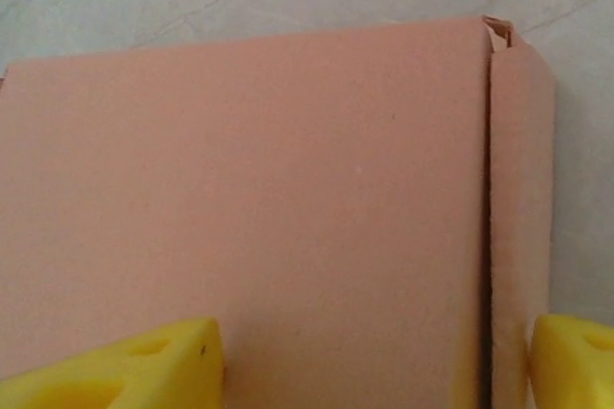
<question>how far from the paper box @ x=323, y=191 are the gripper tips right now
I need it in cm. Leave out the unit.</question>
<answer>2.8</answer>
